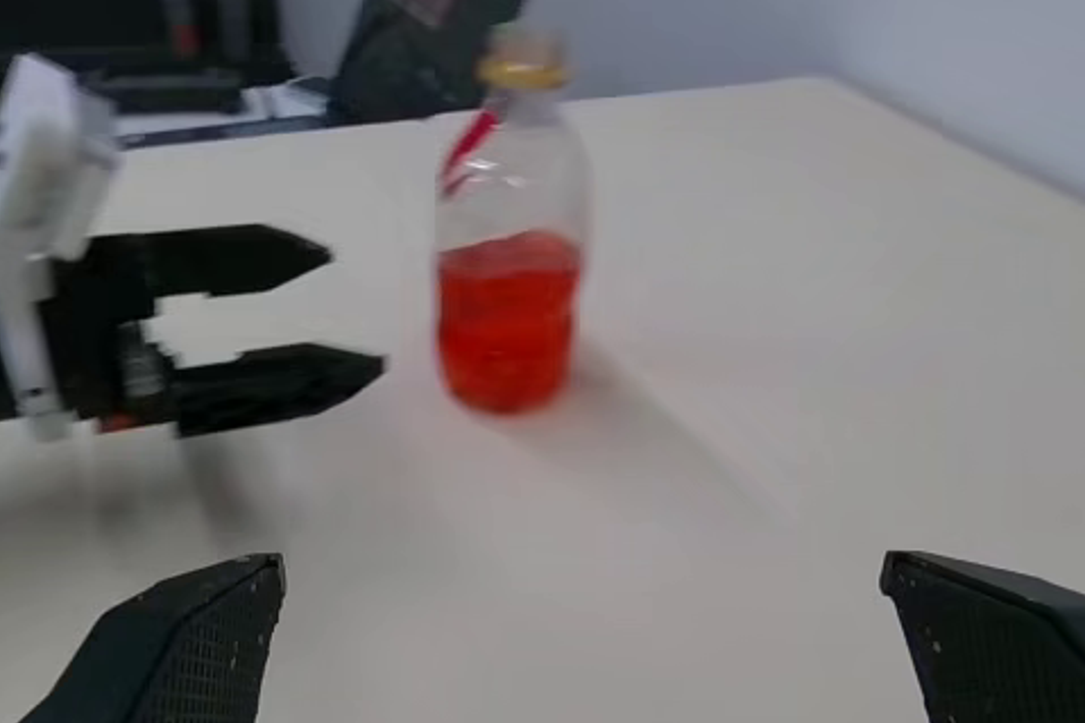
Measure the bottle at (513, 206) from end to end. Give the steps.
Real size ≈ 16.0 cm
Opposite edges: (513, 23), (513, 413)
Size in pixels = 413 − 23 = 390 px
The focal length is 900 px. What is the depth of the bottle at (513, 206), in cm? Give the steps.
Depth = focal length × real size / size in pixels = 900 × 16.0 / 390 = 36.9 cm
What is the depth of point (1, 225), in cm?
26.1
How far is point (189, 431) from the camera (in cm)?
32.1
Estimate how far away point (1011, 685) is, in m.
0.079
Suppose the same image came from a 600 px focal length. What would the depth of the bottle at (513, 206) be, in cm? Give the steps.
Depth = focal length × real size / size in pixels = 600 × 16.0 / 390 = 24.6 cm
